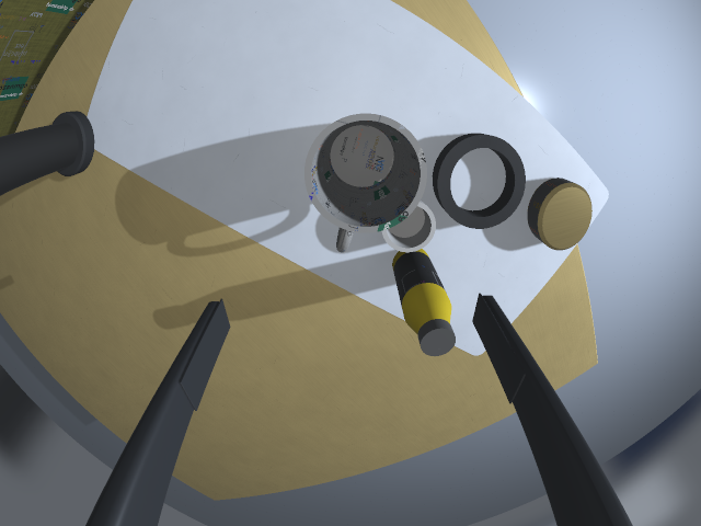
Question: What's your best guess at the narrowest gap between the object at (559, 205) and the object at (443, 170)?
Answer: 2.4 cm

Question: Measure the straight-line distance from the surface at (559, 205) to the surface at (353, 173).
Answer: 23.7 cm

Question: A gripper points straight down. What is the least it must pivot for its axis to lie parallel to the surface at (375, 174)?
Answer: 90°

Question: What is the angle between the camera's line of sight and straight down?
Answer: 26°

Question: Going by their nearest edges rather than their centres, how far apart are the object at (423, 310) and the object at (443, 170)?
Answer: 5.2 cm

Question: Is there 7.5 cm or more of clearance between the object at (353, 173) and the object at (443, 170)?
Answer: no

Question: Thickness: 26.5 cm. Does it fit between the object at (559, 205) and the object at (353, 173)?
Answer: no

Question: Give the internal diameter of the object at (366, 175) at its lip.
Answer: 7.9 cm

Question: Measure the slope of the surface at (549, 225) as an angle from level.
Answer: 0°

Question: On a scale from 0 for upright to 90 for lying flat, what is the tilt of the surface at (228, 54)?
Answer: 90°

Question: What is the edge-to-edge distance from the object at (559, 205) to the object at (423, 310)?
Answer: 13.3 cm

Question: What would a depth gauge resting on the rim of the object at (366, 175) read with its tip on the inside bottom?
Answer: 11.2 cm

